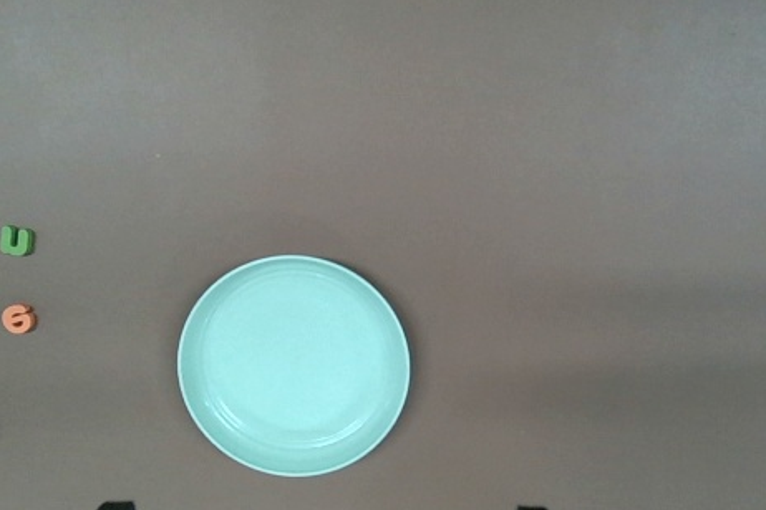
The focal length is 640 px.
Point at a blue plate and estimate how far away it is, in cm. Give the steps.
Position in the image: (294, 355)
Opposite edges: (178, 365), (408, 365)
Size in pixels = 408 - 178 = 230 px
Physical size: about 19.7 cm
Depth = focal length * physical size / size in pixels = 640 * 19.7 / 230 = 54.8 cm
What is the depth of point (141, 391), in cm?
58.3
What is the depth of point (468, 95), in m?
0.523
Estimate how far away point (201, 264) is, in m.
0.557
